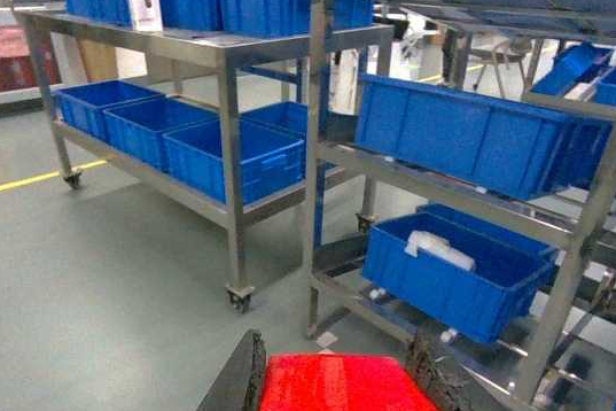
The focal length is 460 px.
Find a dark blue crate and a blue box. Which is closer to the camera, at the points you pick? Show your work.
Dark blue crate: pixel (137, 125), depth ≈ 176.4 cm
Blue box: pixel (520, 150), depth ≈ 89.2 cm
Compare the depths: 89.2 < 176.4
Answer: blue box
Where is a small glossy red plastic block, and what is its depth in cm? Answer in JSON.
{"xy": [320, 397], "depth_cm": 8.2}
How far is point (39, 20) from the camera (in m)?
2.018
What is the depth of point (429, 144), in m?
1.027
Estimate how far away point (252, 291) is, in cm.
162.6
